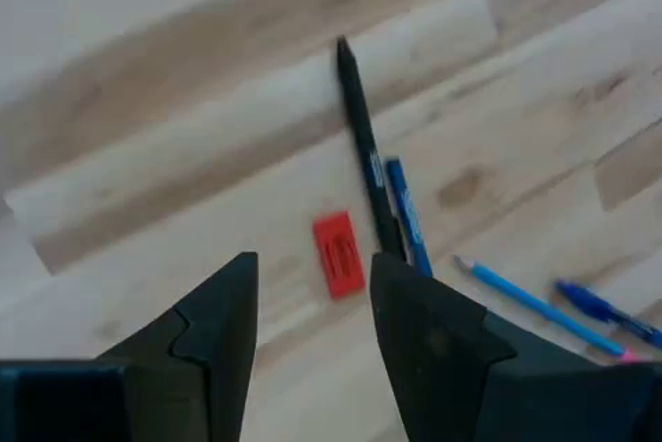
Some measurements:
Query: What's the grasp width for the red eraser? I need it in cm. Answer in JSON.
Result: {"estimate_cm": 2.1}
Query: How long is the red eraser, as best you can tell? I need it in cm. Answer in JSON.
Result: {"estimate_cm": 4.8}
Query: The black pen is how far from the camera? I need it in cm. Answer in JSON.
Result: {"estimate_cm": 23.3}
Query: The red eraser at 335,234 from the black pen at 347,64, distance? I need it in cm. Answer in JSON.
Result: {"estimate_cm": 9.2}
